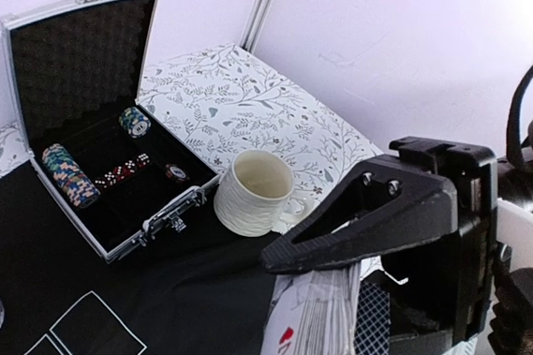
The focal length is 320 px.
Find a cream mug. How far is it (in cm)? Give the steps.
Pixel: (243, 197)
Edge pixels: (221, 221), (292, 171)
Size in the image = sqrt((292 - 221)**2 + (221 - 171)**2) = 87 px
Physical size ~ 11.8 cm
Distance from the camera = focal length * physical size / size in the image = 320 * 11.8 / 87 = 43.4 cm
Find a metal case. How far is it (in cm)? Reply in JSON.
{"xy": [136, 34], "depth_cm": 37.6}
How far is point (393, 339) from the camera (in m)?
0.12
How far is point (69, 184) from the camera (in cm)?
35.9
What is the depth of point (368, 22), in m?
0.61
